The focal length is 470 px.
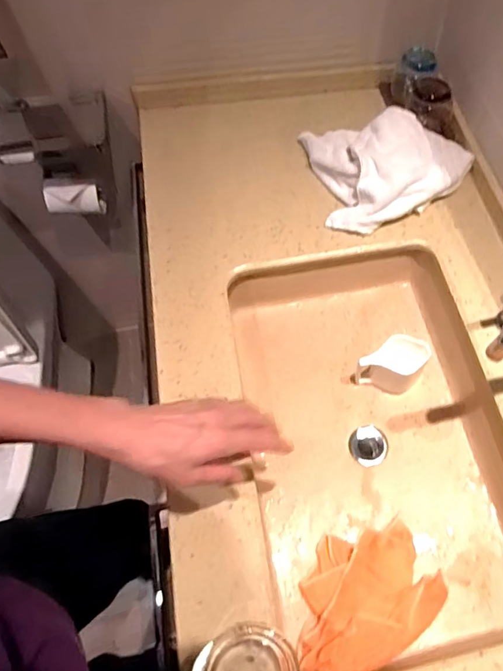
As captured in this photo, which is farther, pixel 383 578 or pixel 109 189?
pixel 109 189

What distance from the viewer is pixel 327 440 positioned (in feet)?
2.408

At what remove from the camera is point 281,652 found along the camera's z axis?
0.492m

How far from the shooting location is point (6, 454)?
131.6cm

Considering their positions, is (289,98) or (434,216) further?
(289,98)

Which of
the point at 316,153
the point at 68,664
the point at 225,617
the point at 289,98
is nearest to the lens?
the point at 68,664

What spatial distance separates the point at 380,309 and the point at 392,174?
230 mm

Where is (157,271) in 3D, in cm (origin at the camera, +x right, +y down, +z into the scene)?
(-14.0, -9.9, 77.5)

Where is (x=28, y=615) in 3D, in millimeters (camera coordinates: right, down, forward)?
(-183, 238, 424)

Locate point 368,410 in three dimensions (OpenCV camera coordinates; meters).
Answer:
(0.196, 0.124, 0.743)

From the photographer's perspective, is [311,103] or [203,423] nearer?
[203,423]

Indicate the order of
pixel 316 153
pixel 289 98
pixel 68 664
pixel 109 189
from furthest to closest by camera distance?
pixel 109 189 → pixel 289 98 → pixel 316 153 → pixel 68 664

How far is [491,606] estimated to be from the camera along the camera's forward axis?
0.591 meters

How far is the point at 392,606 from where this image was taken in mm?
581

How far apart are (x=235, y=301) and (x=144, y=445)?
0.452m

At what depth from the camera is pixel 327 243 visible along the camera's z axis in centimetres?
77.2

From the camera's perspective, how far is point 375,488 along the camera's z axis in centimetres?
68.7

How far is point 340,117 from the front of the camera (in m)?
0.951

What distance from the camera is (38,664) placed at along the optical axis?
404 mm

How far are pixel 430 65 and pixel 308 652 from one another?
0.993 m

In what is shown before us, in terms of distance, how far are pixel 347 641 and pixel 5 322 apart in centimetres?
88.3

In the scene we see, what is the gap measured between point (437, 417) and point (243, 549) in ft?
1.216

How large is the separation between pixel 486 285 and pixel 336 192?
30.2cm
